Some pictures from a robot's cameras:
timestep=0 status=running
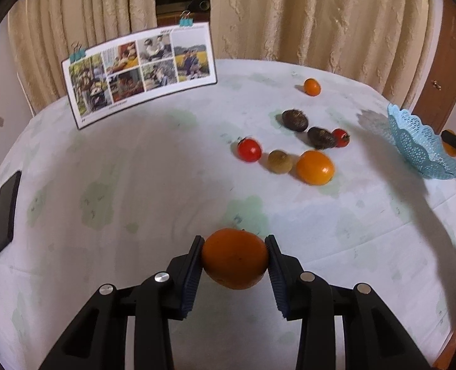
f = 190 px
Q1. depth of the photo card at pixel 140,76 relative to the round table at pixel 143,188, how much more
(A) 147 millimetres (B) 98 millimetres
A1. (B) 98 millimetres

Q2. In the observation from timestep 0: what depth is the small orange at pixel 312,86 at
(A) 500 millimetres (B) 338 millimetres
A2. (B) 338 millimetres

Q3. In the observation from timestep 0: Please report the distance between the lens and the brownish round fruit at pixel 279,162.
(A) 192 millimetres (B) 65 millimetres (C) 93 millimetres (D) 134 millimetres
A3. (A) 192 millimetres

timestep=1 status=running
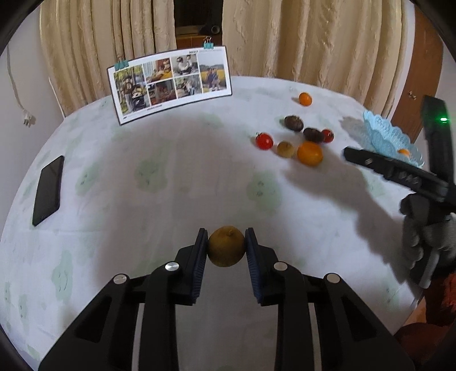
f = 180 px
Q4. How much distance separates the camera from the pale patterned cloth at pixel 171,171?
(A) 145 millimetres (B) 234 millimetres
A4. (B) 234 millimetres

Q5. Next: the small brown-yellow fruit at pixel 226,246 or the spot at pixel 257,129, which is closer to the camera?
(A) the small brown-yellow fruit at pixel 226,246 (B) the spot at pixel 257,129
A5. (A) the small brown-yellow fruit at pixel 226,246

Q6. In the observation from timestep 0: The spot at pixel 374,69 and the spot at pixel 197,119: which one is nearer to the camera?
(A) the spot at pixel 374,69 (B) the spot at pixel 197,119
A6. (B) the spot at pixel 197,119

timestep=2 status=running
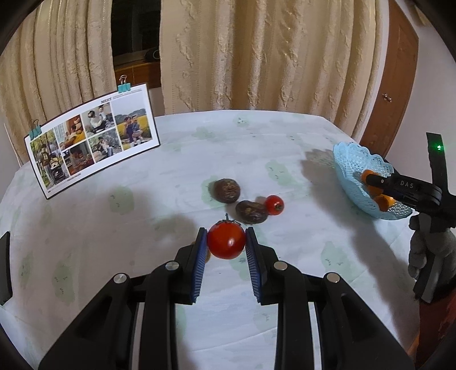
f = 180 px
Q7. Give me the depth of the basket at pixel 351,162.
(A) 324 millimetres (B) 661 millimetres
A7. (A) 324 millimetres

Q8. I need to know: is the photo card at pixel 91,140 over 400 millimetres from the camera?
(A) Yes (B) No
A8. (B) No

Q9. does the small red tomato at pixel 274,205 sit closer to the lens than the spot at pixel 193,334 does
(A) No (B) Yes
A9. (A) No

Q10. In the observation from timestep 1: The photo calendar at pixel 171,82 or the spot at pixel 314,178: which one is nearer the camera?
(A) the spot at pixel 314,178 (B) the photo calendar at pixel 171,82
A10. (A) the spot at pixel 314,178

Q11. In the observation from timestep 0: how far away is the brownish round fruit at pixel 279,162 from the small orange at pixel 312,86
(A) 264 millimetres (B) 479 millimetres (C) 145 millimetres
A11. (A) 264 millimetres

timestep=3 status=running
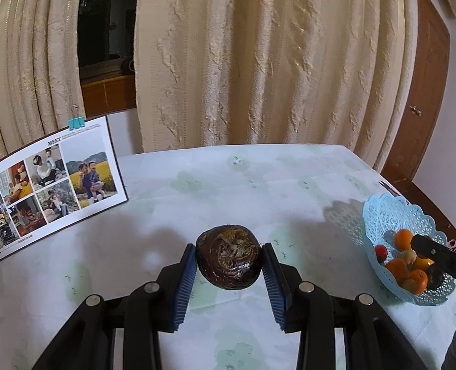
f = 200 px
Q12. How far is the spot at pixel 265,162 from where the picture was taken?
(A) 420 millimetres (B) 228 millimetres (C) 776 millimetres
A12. (A) 420 millimetres

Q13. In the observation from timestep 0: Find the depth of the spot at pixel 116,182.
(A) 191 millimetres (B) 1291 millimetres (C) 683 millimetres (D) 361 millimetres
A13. (A) 191 millimetres

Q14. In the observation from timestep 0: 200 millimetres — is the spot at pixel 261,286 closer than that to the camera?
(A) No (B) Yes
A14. (B) Yes

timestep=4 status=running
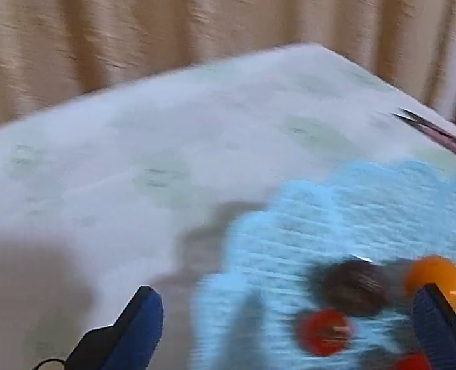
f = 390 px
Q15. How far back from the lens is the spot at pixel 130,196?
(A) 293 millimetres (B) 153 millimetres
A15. (A) 293 millimetres

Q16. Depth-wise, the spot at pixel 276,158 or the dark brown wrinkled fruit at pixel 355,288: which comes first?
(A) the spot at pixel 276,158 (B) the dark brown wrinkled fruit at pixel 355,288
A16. (B) the dark brown wrinkled fruit at pixel 355,288

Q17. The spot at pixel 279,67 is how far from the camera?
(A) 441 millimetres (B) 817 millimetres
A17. (A) 441 millimetres

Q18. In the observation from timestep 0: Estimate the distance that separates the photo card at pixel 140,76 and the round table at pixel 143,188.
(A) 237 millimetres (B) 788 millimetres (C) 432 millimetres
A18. (A) 237 millimetres

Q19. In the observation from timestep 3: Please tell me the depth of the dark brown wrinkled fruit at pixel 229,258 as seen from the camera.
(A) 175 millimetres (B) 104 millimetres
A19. (B) 104 millimetres

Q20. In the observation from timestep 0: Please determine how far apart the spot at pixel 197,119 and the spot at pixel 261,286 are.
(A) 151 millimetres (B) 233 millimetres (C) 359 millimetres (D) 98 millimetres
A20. (B) 233 millimetres

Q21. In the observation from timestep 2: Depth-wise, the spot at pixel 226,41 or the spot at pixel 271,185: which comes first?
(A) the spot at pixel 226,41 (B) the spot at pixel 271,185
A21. (B) the spot at pixel 271,185

